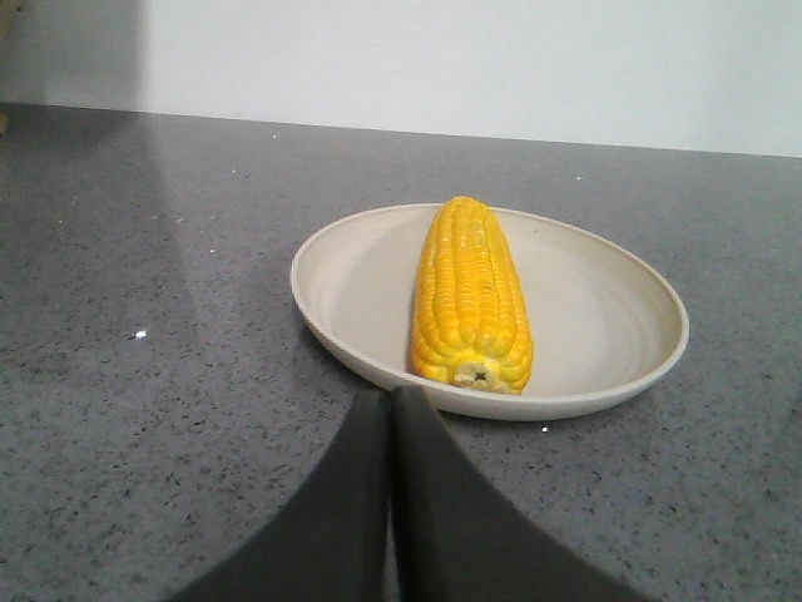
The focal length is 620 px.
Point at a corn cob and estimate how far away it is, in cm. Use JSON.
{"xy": [469, 337], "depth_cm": 23.8}
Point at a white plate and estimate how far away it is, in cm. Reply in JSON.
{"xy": [608, 319], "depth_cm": 32.6}
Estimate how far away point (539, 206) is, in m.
0.486
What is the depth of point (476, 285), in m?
0.261
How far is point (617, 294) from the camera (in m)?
0.342
